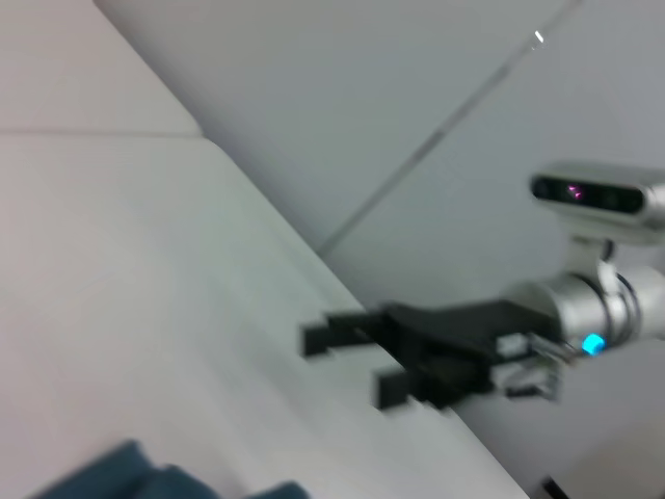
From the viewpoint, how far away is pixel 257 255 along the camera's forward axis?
2.160 feet

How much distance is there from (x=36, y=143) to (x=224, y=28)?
0.348 m

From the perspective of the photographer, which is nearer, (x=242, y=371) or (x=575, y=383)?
(x=242, y=371)

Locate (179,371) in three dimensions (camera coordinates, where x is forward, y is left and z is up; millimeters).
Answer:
(449, 103, -83)

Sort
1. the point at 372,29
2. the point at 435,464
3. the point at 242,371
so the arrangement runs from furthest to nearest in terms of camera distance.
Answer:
the point at 372,29 → the point at 435,464 → the point at 242,371

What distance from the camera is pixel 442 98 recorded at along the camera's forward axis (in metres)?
0.728

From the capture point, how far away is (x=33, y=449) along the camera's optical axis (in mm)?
329

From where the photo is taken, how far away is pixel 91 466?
0.340m

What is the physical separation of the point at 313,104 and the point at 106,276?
39.7 centimetres

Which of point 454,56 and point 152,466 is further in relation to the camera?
point 454,56

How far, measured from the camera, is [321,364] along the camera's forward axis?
23.50 inches

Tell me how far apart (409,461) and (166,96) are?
513mm

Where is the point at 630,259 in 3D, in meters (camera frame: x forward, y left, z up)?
(0.680, -0.324, -0.006)

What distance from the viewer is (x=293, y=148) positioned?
0.797 meters

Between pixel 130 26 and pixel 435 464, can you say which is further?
pixel 130 26

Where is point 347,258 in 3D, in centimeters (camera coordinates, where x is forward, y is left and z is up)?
(80.7, -2.8, -0.6)

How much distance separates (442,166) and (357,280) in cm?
17.8

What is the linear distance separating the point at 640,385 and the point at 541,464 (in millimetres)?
151

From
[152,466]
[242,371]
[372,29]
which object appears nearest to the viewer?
[152,466]

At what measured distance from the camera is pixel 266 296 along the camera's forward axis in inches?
24.14

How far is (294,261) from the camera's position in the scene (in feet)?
2.348

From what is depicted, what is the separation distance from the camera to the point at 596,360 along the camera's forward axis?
0.719 meters

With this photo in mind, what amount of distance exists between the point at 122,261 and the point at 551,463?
1.843ft
